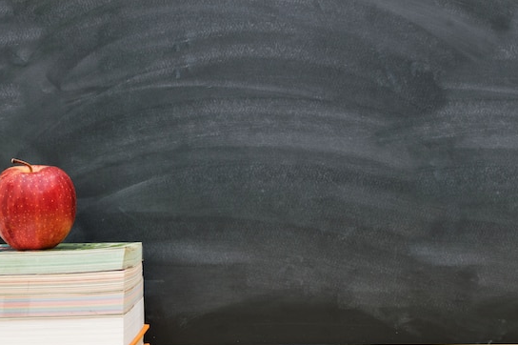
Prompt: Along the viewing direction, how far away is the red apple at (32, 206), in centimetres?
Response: 80.4 centimetres

